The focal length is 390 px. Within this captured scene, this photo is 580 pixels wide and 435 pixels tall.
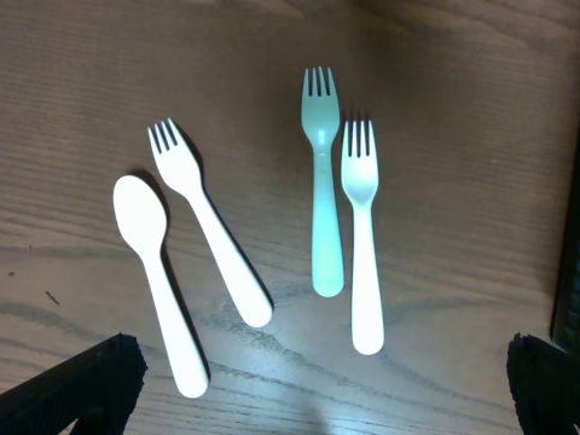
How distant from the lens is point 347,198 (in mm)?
275

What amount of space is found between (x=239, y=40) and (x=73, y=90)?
0.12 meters

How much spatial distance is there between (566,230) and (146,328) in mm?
308

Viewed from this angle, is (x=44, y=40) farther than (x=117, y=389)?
Yes

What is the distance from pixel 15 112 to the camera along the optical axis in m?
0.29

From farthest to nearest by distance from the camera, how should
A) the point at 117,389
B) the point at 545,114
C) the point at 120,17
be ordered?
the point at 120,17
the point at 545,114
the point at 117,389

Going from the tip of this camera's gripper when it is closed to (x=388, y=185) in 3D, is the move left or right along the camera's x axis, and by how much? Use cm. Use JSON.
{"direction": "right", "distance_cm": 6.3}

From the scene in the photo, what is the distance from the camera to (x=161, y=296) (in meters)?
0.28

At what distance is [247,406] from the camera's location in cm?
28.4

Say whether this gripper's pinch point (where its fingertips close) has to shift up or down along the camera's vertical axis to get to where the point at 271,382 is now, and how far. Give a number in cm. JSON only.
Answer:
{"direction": "down", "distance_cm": 8.4}

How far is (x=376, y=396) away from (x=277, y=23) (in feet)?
0.90

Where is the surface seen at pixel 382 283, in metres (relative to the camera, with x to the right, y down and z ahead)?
(0.066, 0.047, 0.275)

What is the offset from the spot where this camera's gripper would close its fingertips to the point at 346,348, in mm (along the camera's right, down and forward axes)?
(34, 60, 183)

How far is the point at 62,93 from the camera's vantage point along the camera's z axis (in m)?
0.29

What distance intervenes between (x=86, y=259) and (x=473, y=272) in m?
0.28

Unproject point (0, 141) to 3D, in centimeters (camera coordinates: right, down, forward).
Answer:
(-20.4, -5.3, 29.3)

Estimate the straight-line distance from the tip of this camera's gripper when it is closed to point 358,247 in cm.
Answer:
18.3

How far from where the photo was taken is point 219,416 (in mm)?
286

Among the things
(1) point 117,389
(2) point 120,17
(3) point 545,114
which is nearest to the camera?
(1) point 117,389

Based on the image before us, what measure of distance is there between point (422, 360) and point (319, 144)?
0.559 ft

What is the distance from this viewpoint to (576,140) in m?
0.26

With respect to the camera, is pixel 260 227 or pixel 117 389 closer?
pixel 117 389

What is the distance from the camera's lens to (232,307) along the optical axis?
0.929 ft

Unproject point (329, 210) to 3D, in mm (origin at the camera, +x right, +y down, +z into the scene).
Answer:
(28, -5, 275)

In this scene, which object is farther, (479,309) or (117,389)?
(479,309)

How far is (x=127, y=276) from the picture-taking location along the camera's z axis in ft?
0.94

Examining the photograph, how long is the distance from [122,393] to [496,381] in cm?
27.0
